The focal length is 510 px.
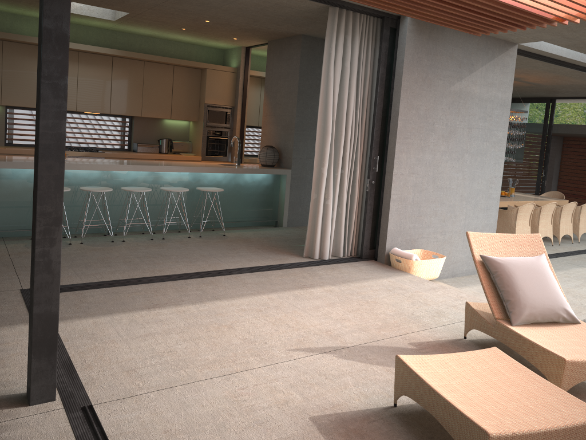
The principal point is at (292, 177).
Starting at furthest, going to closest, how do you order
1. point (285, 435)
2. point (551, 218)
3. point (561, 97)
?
point (561, 97), point (551, 218), point (285, 435)

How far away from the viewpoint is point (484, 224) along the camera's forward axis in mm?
7150

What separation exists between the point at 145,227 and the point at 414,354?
4324 millimetres

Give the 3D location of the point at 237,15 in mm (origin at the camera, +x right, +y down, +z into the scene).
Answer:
(-729, -2140, 6675)

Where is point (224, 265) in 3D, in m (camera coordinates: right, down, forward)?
(-0.73, 0.94, 5.42)

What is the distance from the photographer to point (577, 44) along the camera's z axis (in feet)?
22.3

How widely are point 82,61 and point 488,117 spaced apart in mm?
6223

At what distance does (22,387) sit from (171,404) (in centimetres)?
81

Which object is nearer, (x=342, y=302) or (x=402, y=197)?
(x=342, y=302)

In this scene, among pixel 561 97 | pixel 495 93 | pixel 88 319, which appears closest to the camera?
pixel 88 319

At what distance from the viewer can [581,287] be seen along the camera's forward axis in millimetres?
6893

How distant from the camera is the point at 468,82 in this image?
6589 millimetres

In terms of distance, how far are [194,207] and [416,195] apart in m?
3.06

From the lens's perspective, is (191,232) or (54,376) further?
(191,232)

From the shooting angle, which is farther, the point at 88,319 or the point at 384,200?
the point at 384,200

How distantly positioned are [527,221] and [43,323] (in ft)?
28.1

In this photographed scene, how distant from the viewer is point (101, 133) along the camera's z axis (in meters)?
8.87

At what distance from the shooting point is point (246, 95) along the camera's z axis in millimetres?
9378

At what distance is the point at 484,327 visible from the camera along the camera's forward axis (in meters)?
3.72

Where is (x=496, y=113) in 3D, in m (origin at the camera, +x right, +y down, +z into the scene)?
(2.82, -0.88, 7.00)

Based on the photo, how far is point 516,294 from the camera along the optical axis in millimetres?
3622

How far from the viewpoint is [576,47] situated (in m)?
7.00

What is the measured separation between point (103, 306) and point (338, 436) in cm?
231
